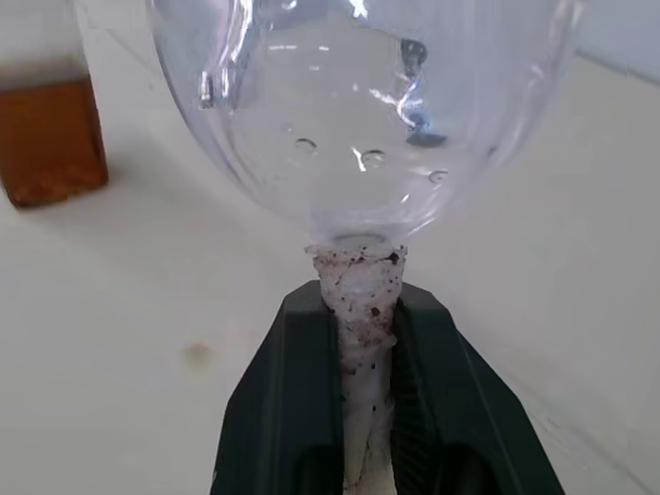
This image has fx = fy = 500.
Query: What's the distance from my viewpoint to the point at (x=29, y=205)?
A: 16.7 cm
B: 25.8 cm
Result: B
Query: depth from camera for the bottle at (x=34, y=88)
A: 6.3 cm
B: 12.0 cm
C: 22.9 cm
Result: C
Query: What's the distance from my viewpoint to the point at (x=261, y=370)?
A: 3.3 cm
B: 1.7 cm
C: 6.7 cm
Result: C
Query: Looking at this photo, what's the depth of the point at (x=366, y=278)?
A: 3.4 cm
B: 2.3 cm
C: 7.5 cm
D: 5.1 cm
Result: C
